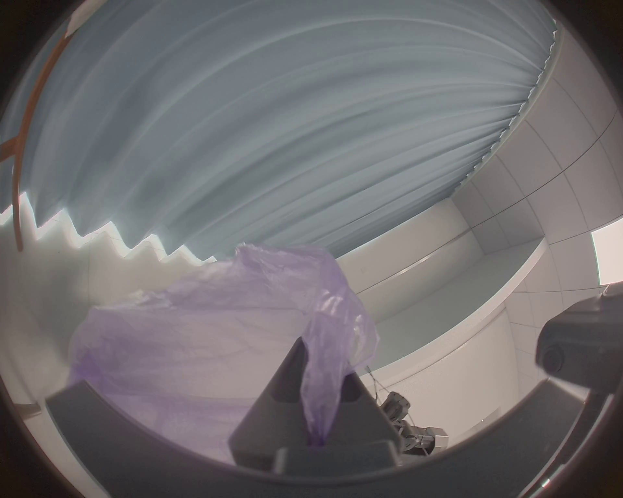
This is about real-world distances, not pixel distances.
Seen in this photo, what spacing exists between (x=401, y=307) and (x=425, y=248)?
90.0 cm

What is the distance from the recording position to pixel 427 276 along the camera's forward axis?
2082 millimetres

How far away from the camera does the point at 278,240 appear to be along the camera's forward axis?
108.5 centimetres

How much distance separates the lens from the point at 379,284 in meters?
2.175

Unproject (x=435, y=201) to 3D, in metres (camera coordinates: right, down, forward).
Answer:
(1.781, -0.684, 2.012)

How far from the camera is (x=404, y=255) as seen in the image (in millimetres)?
2156

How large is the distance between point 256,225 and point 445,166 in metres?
1.484

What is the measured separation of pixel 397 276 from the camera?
2.148m

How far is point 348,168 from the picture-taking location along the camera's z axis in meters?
0.720

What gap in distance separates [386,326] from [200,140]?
7.732ft

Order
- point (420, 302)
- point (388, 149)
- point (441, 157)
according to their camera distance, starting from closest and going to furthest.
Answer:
1. point (388, 149)
2. point (441, 157)
3. point (420, 302)

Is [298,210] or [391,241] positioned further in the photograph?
[391,241]

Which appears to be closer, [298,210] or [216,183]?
[216,183]

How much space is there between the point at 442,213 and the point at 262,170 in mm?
2643

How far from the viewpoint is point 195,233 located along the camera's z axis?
62.8cm

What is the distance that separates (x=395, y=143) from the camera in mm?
663

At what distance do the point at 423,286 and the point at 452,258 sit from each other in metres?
0.647

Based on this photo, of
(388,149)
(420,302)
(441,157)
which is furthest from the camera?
(420,302)

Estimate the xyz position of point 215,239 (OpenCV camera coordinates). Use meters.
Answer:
(-0.476, -0.050, 0.771)

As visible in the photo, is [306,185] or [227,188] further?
[306,185]

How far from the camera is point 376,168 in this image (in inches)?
31.48

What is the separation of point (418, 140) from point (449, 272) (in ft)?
7.231

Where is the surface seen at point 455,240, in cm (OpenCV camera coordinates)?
(216.9, -14.0, 204.6)
